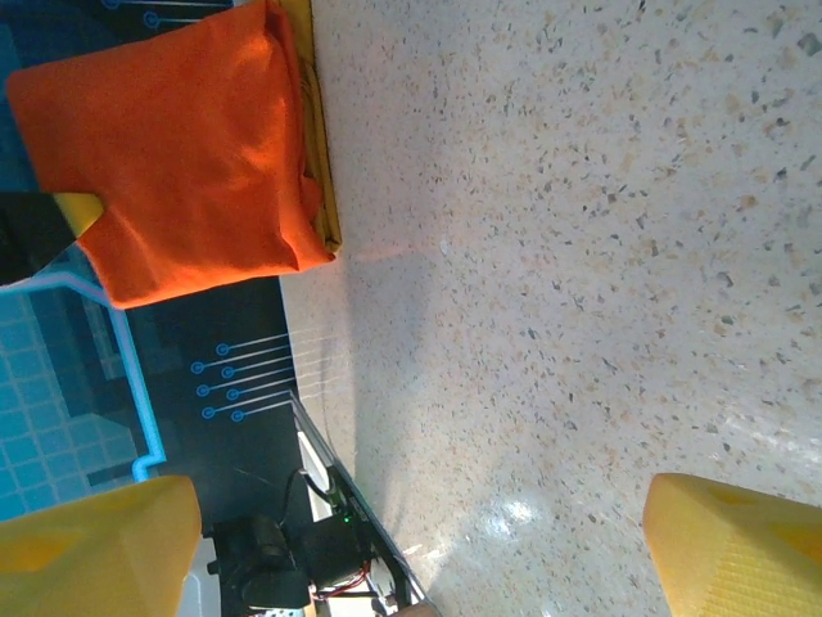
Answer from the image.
In the photo, the orange cloth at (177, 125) is found to the left of the gripper.
